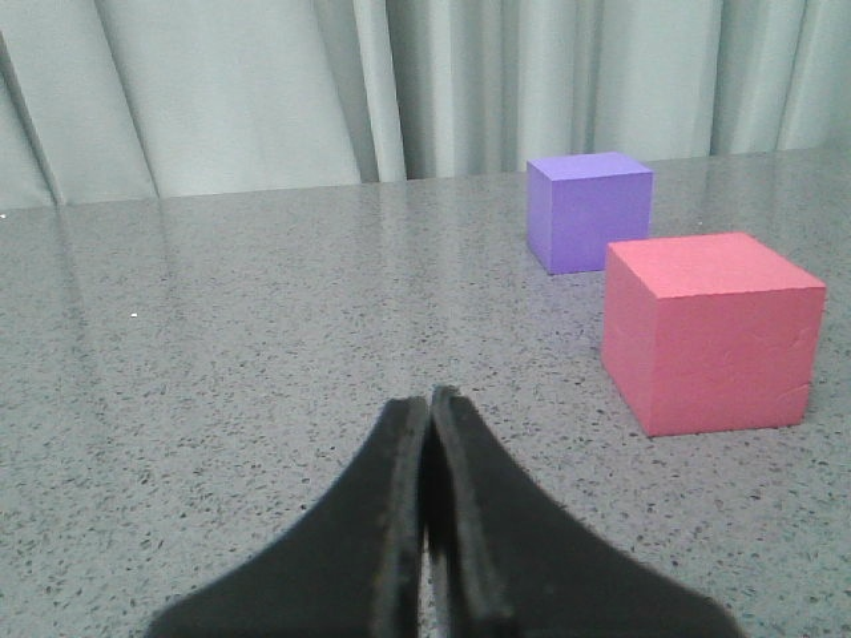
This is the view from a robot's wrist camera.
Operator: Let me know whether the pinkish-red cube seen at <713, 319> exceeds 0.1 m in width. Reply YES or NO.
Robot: NO.
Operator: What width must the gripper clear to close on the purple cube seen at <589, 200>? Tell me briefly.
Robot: About 0.079 m.
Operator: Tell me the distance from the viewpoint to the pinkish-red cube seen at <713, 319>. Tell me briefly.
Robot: Its depth is about 0.231 m.
